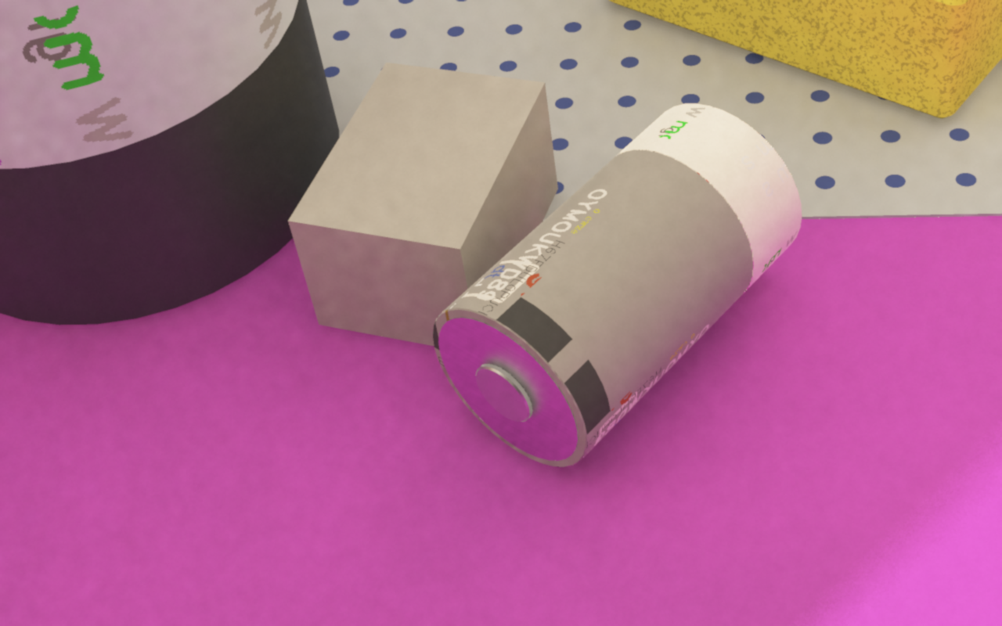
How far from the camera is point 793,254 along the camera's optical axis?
0.293 metres

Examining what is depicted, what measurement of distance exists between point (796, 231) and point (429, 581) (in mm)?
89

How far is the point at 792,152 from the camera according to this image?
1.021ft

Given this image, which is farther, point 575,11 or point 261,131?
point 575,11

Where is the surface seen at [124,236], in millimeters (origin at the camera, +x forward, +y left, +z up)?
(286, 69, 14)

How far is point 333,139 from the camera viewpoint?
322mm

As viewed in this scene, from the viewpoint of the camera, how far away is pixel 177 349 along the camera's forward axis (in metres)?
0.295

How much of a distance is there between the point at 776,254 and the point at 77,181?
12.3 cm

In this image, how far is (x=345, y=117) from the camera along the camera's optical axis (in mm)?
335

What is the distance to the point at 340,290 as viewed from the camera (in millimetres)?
284

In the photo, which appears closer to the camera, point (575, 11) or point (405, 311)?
point (405, 311)

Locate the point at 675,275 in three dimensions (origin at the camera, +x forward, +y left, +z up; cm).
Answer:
(25.5, -2.8, 0.6)

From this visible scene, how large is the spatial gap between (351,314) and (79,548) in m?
0.063

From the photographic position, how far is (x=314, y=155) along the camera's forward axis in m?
0.311

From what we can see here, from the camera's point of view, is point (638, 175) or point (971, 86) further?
point (971, 86)

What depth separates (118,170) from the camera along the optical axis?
0.276m

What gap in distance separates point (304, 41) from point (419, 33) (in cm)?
5.6

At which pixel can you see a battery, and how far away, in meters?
(618, 283), 0.250 meters
